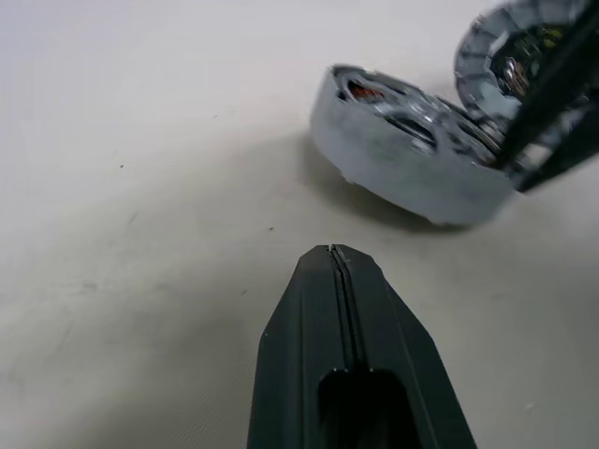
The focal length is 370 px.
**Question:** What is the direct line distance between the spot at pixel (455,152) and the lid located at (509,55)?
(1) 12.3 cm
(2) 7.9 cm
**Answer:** (2)

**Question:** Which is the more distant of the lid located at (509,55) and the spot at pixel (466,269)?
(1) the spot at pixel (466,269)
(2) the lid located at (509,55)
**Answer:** (2)

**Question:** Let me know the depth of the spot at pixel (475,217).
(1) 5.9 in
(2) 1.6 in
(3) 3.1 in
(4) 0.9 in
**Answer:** (1)

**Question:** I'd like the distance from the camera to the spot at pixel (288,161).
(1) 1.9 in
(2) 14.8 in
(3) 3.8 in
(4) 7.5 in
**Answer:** (4)

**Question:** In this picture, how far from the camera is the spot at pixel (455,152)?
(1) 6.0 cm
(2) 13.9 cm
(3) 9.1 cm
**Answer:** (2)

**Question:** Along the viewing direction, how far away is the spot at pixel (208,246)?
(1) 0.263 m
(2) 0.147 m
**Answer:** (2)

